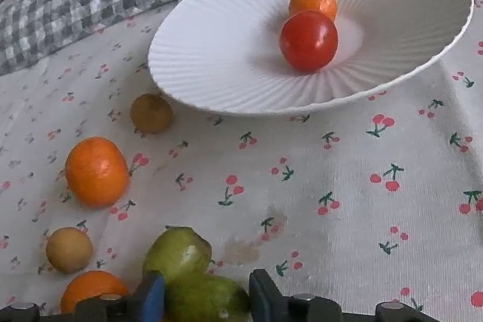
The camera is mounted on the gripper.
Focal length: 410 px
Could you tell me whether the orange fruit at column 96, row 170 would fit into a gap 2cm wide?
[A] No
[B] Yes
A

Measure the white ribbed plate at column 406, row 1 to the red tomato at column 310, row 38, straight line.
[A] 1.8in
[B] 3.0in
B

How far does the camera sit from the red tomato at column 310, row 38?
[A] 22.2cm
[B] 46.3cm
A

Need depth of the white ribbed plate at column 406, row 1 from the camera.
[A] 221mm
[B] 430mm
A

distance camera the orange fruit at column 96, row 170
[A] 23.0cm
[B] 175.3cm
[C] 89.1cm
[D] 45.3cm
A

